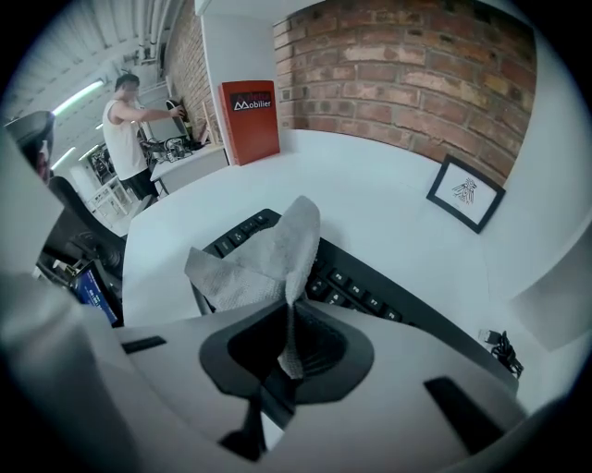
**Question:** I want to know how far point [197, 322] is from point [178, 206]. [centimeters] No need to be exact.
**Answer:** 33 centimetres

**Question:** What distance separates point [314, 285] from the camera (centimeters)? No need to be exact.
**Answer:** 12 centimetres

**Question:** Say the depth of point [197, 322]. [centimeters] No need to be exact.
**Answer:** 6 centimetres

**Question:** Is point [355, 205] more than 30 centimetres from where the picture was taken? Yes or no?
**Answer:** No

